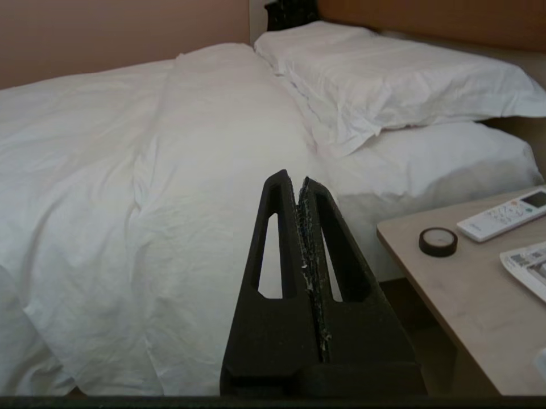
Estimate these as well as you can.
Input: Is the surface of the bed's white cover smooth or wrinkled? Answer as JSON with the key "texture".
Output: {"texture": "wrinkled"}
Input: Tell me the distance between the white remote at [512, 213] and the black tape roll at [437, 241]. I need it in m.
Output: around 0.141m
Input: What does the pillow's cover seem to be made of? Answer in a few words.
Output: White woven fabric
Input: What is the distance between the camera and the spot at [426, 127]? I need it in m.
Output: around 0.793m
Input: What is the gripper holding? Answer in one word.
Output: Nothing
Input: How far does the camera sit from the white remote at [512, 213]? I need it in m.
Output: around 0.600m
